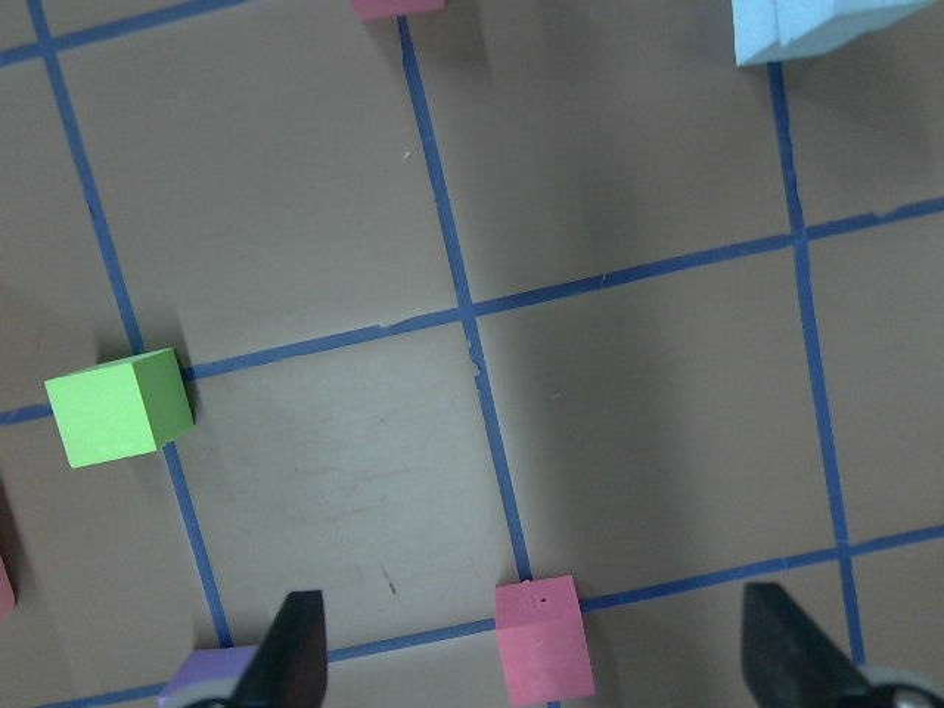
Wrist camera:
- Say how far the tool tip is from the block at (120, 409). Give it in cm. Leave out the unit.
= 37.4
